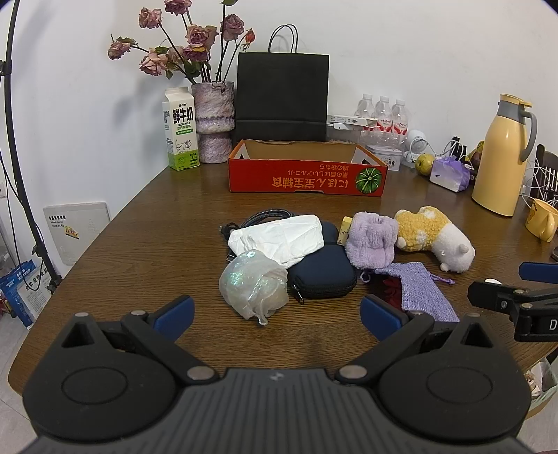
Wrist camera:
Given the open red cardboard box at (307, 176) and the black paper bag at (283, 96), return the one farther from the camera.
the black paper bag
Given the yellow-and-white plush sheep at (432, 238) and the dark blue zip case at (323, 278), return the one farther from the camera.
the yellow-and-white plush sheep
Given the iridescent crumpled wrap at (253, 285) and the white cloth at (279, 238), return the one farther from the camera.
the white cloth
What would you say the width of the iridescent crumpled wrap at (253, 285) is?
0.061 meters
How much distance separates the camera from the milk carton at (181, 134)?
0.640 meters
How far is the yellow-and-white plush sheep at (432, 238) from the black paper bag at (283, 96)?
0.542 meters
